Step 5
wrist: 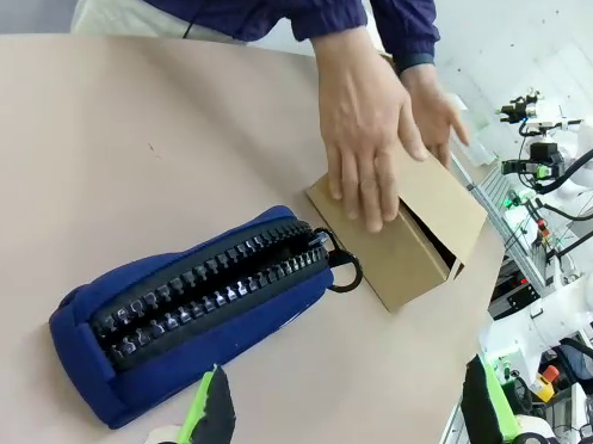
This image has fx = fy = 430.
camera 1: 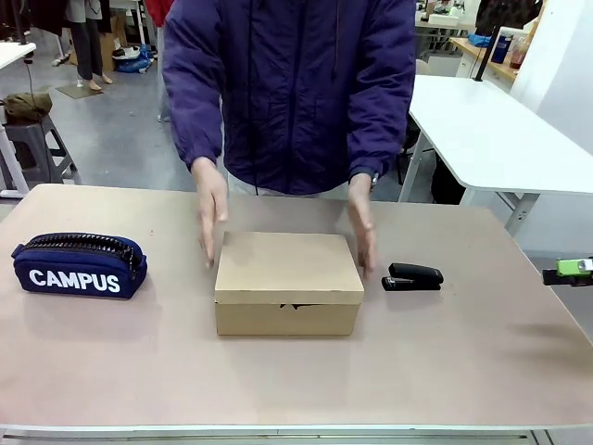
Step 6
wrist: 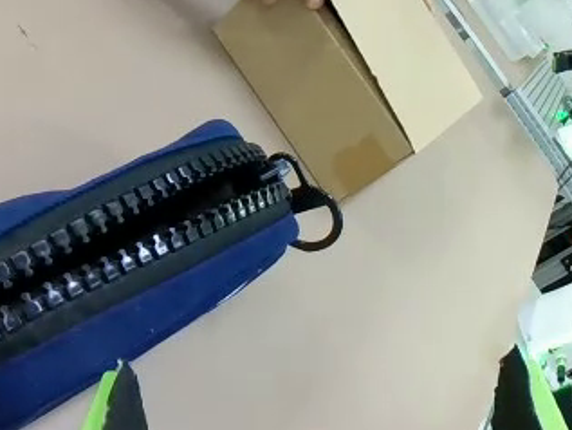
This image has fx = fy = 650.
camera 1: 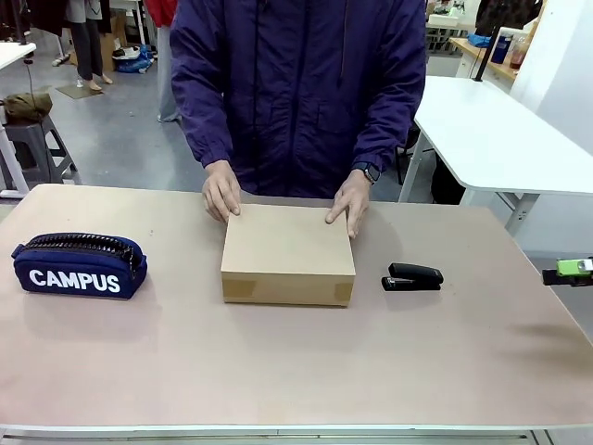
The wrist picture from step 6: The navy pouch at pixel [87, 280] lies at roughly 22.2 centimetres from the camera.
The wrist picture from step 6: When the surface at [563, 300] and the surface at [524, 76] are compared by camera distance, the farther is the surface at [524, 76].
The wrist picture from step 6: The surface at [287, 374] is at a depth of 39.8 centimetres.
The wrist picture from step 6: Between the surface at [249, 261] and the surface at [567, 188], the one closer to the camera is the surface at [249, 261].
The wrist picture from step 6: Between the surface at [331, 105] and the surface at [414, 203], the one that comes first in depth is the surface at [331, 105].
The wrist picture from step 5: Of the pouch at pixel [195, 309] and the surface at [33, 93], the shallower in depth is the pouch at pixel [195, 309].
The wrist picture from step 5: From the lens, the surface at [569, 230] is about 224.5 centimetres away.
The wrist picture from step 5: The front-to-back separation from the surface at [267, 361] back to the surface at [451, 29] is 266.0 centimetres.
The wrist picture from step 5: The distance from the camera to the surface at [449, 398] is 49.4 centimetres.
